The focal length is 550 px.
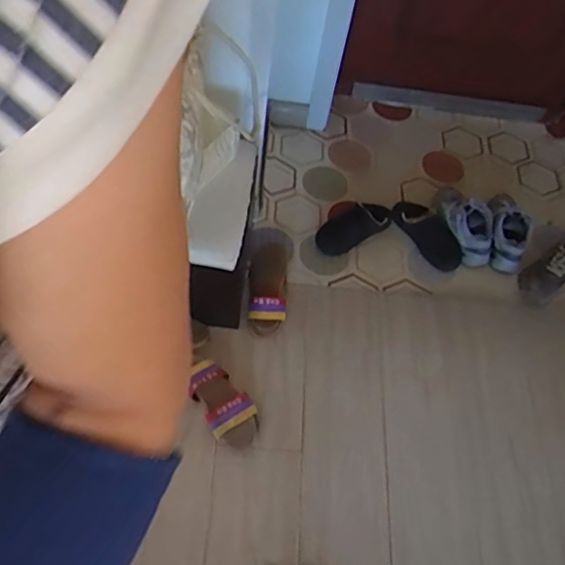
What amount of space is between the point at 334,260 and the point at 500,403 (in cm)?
57.5

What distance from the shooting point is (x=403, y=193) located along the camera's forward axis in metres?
1.684

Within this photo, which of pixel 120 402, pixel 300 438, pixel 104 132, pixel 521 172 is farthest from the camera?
pixel 521 172

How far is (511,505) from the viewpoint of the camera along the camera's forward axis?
1.257 m

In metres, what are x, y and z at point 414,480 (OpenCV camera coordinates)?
(0.312, 0.469, 1.296)

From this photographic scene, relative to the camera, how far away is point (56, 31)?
12.2 cm

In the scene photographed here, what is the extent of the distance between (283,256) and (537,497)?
85.9 cm

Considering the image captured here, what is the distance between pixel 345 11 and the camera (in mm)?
1498

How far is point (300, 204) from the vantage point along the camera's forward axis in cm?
168.1

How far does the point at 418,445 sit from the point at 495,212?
719 mm

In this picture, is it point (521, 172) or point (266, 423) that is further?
point (521, 172)

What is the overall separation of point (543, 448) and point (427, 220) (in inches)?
26.89

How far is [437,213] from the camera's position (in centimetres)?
160.9

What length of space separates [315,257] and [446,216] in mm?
401

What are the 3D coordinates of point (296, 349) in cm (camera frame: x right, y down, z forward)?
(3.7, 17.3, 142.1)

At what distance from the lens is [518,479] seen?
1293 millimetres

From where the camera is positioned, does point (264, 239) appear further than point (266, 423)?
Yes

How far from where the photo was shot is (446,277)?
60.94 inches

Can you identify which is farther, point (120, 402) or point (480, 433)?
point (480, 433)

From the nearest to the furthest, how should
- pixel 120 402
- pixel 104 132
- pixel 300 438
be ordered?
pixel 104 132 < pixel 120 402 < pixel 300 438

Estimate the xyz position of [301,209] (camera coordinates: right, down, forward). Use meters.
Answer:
(0.057, -0.224, 1.676)

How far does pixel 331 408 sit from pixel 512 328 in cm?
55.4

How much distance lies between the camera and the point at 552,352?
4.767 feet
